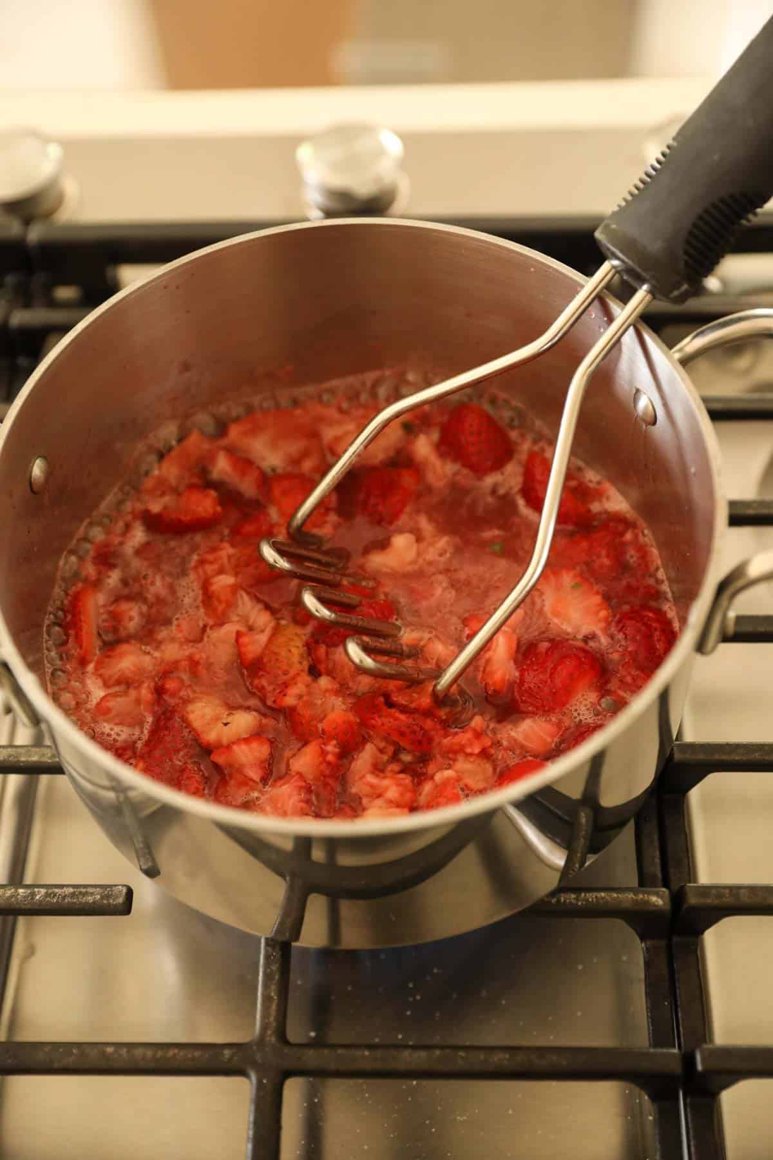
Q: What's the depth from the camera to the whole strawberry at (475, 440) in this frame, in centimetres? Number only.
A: 61.7
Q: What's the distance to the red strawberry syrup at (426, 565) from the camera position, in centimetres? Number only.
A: 60.3
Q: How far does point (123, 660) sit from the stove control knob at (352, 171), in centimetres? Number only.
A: 19.6
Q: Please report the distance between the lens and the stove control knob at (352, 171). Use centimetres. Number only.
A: 63.6
